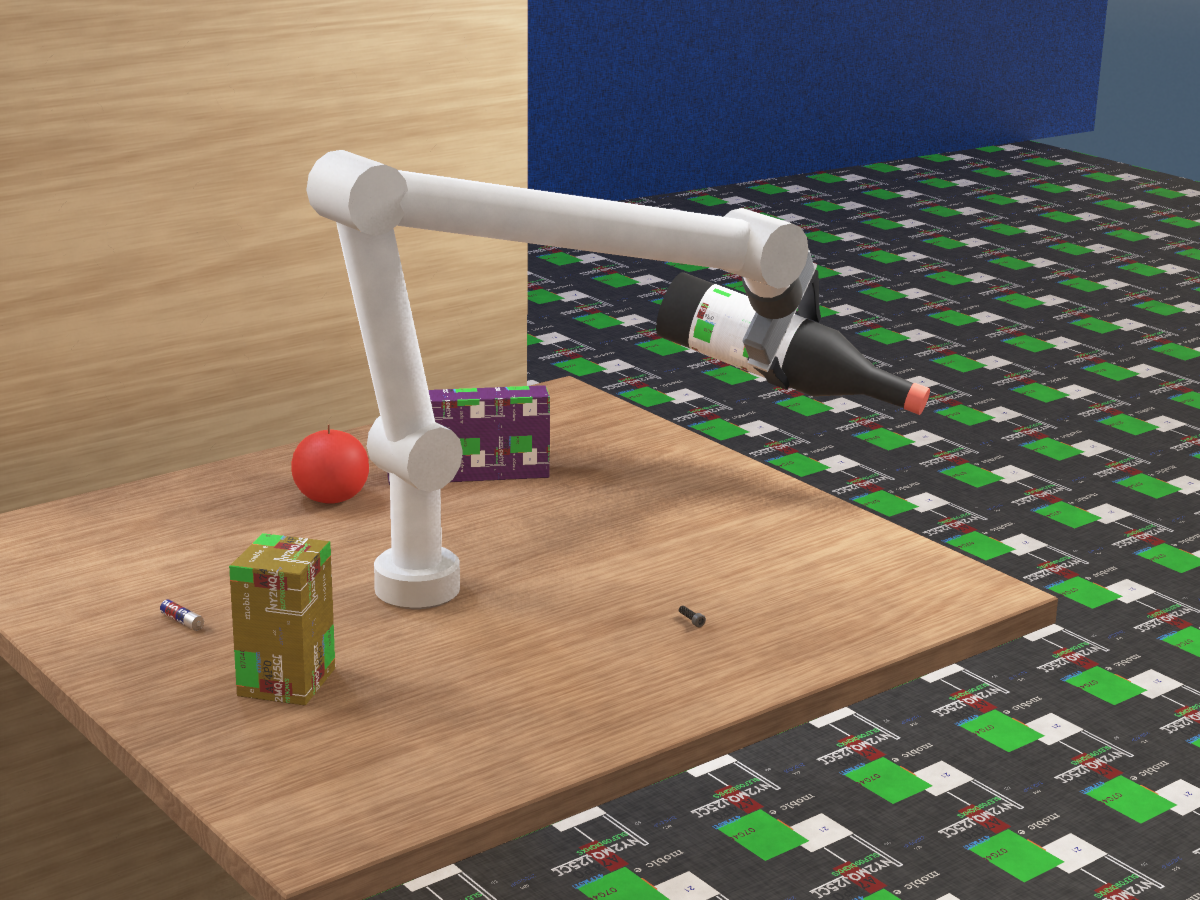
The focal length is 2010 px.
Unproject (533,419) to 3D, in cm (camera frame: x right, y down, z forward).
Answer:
(-7.2, -3.3, 217.6)

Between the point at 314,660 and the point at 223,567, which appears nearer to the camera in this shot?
the point at 314,660

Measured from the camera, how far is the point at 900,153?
261.74 inches

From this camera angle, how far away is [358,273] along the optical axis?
1766mm

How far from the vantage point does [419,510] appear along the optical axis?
1.88 m

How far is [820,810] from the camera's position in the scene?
9.493 ft

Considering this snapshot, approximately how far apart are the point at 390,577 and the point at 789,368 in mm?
519

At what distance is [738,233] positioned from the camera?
1.86m

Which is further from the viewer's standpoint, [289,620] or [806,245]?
[806,245]

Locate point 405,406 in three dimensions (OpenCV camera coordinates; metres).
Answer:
(-0.177, -0.040, 1.829)

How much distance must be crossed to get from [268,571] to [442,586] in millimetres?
251

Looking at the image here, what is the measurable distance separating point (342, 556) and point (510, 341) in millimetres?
641

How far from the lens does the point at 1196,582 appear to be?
3.63m

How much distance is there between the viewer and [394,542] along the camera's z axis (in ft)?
6.23

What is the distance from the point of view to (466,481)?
219.1cm

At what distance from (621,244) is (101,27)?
0.67 metres

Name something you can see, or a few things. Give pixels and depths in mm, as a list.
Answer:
- battery (182,615): 1852 mm
- box (282,618): 1695 mm
